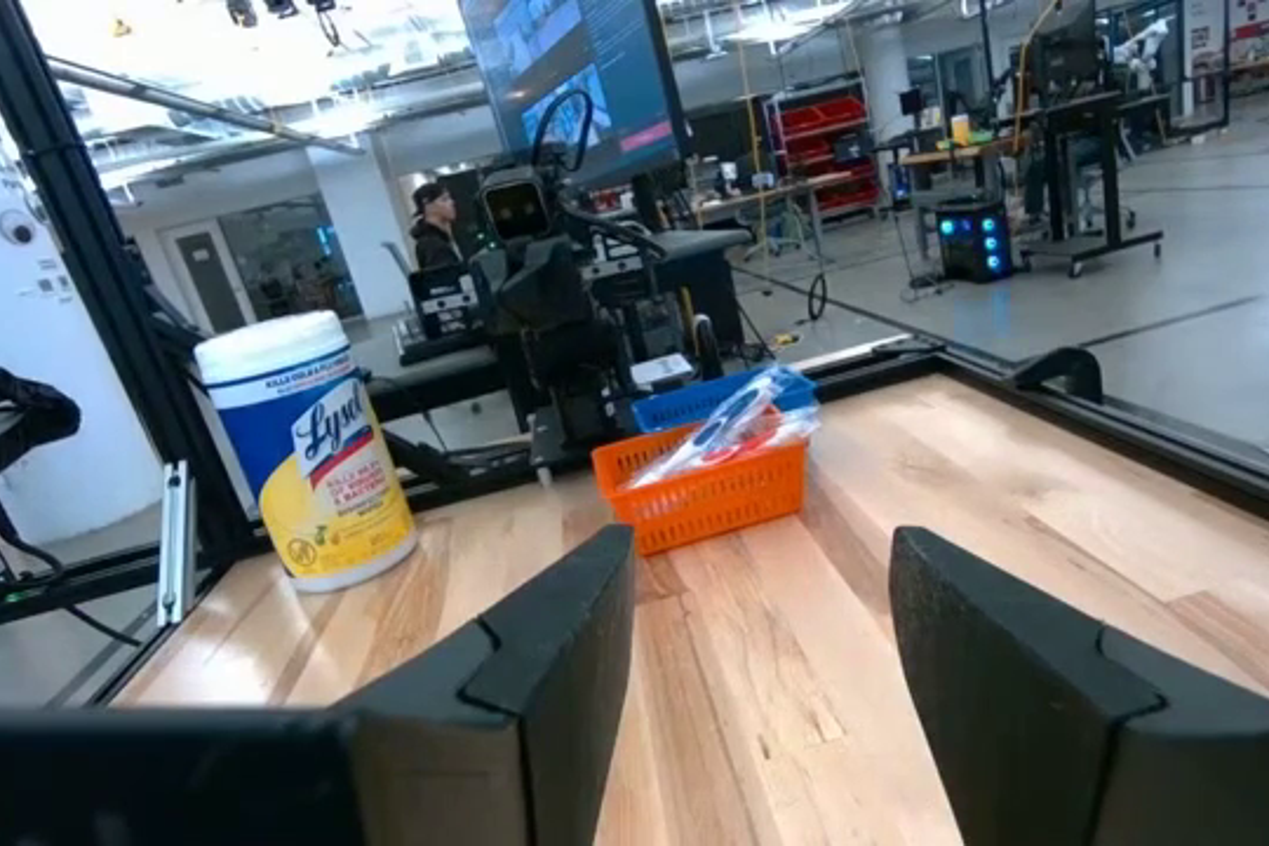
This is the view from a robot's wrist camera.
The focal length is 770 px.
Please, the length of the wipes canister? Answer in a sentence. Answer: The overall length of the wipes canister works out to 0.211 metres.
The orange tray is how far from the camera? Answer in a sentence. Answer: The orange tray is at a depth of 0.528 metres.
